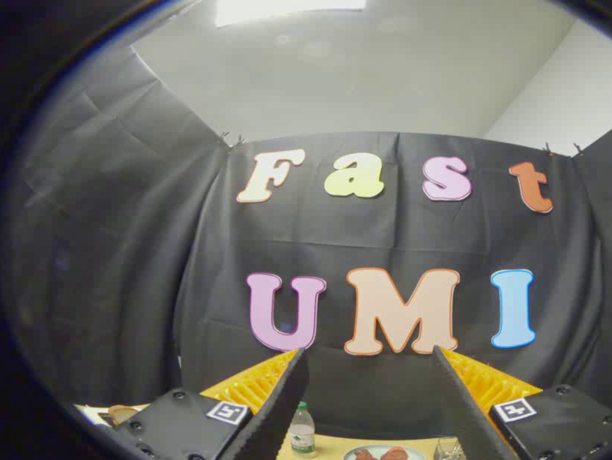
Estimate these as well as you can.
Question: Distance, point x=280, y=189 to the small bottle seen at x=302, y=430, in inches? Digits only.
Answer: 33.5

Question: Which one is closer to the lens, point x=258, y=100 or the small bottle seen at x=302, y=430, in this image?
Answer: small bottle seen at x=302, y=430

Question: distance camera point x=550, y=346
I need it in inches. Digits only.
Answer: 13.6

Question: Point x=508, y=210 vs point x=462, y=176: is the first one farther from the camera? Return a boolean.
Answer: false

